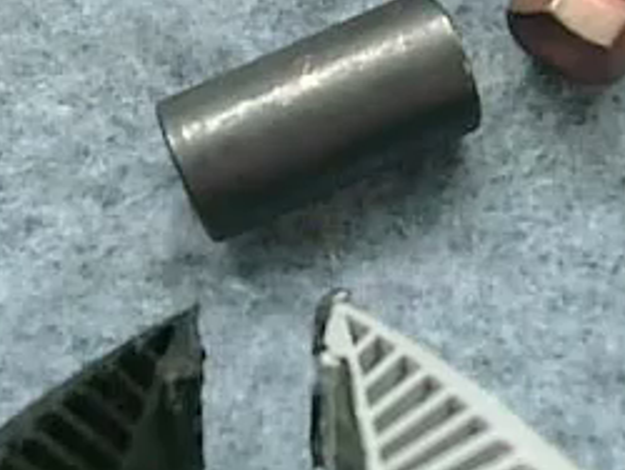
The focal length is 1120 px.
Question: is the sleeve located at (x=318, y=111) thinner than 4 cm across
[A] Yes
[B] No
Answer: [A] Yes

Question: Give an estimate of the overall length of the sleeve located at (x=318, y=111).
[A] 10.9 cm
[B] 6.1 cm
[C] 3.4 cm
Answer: [C] 3.4 cm

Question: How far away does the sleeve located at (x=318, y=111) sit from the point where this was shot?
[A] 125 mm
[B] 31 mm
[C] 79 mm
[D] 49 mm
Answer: [A] 125 mm

